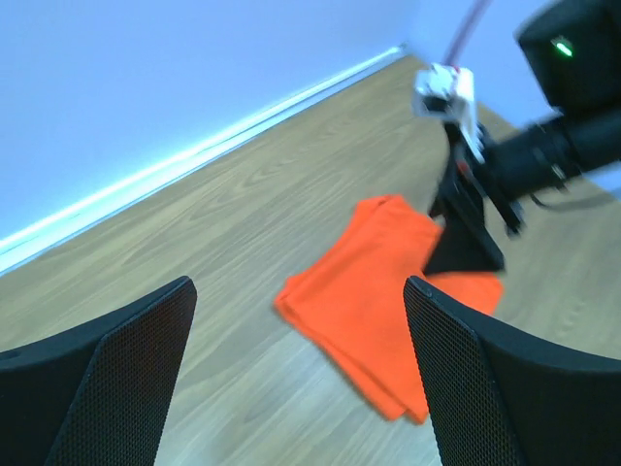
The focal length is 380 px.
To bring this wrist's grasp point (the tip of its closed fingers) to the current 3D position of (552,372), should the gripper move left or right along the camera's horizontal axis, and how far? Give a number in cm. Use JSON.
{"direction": "right", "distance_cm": 4.3}

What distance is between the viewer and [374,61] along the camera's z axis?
76.1 cm

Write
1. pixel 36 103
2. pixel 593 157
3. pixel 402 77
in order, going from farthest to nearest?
pixel 402 77 > pixel 36 103 > pixel 593 157

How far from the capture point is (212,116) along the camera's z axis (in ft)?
1.848

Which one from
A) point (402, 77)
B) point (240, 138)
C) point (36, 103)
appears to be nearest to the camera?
point (36, 103)

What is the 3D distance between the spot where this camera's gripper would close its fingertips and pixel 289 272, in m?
0.346

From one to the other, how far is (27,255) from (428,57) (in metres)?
0.792

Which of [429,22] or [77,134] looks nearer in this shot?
[77,134]

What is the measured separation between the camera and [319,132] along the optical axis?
63.6 centimetres

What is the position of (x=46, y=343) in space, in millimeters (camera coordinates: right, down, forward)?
(-60, 23, 84)

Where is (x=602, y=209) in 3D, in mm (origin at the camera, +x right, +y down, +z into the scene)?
(505, -51, 656)

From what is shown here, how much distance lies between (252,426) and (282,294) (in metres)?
0.152

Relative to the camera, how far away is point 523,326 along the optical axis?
509 mm

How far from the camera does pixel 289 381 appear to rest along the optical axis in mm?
423

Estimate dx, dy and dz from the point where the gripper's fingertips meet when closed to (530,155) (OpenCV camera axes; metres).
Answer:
(0.175, -0.081, 0.143)

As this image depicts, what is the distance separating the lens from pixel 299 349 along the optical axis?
0.444 m

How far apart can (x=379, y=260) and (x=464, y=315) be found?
0.427 metres

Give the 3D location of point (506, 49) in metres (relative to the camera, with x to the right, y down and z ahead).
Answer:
(0.352, -0.344, 0.683)

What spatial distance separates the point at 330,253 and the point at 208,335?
18.9 centimetres

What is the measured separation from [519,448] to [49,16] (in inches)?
18.20

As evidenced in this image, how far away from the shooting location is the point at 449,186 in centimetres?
30.0

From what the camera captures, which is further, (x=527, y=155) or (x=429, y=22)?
(x=429, y=22)

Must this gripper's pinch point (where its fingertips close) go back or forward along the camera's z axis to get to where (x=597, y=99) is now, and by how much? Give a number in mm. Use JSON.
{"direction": "forward", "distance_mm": 99}

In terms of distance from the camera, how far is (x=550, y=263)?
0.574 m

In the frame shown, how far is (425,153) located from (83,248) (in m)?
0.536

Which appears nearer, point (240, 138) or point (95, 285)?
point (95, 285)

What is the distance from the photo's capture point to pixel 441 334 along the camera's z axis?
0.108 meters
